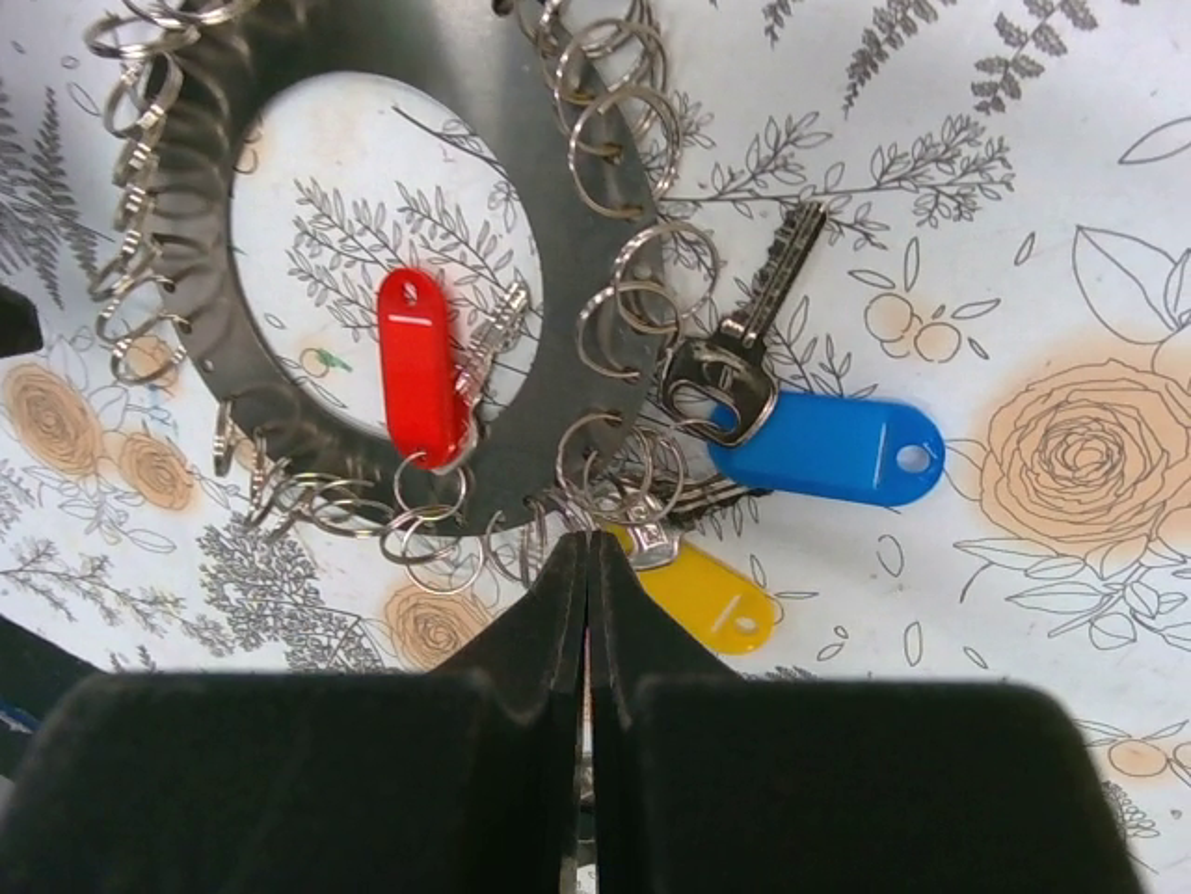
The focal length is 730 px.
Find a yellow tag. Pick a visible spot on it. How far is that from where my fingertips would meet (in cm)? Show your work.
Where the fingertips would meet: at (589, 549), depth ≈ 14.9 cm
Yellow tag: at (708, 593), depth ≈ 18.2 cm
Ahead = object depth − fingertip depth = 18.2 − 14.9 = 3.3 cm
Right of the fingertips ≈ 2.9 cm
Down from the fingertips ≈ 1.5 cm
Distance = √(ahead² + right² + down²) = √(3.3² + 2.9² + 1.5²) = 4.6 cm
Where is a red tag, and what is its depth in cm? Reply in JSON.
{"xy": [419, 364], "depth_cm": 17.2}
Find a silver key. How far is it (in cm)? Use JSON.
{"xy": [773, 280], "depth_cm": 14.5}
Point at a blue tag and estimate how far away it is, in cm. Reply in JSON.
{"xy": [829, 447], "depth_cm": 15.3}
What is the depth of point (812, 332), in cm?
14.8
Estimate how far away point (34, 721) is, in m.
0.33
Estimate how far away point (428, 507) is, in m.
0.20
